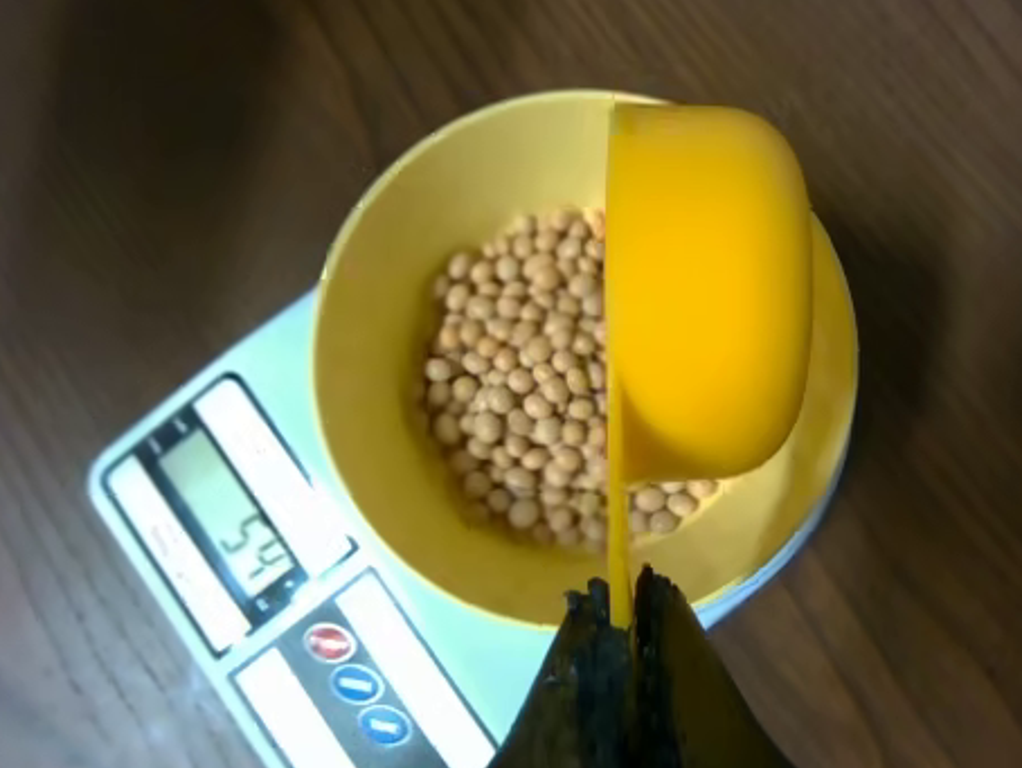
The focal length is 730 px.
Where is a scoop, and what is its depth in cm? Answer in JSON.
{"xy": [707, 203], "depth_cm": 9.8}
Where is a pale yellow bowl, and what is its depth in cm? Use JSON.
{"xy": [512, 161], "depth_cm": 17.8}
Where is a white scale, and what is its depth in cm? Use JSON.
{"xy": [372, 676], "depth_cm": 21.1}
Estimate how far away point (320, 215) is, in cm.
25.0
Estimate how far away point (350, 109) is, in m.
0.26
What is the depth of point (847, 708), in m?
0.23
